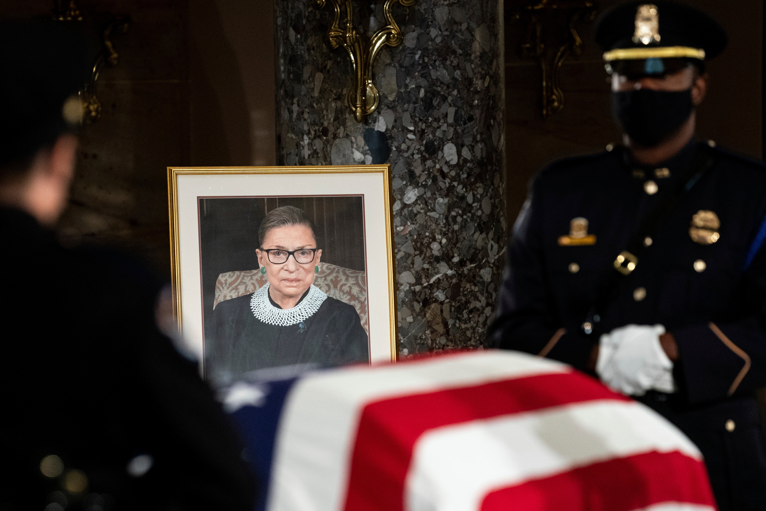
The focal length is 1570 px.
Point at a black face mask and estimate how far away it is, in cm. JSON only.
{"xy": [651, 113], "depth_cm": 295.3}
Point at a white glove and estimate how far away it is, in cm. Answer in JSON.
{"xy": [635, 361], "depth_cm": 289.0}
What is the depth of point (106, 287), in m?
2.111
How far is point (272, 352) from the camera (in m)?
4.191
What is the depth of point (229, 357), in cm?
418.0
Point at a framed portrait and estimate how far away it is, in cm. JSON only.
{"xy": [283, 267], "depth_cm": 424.2}
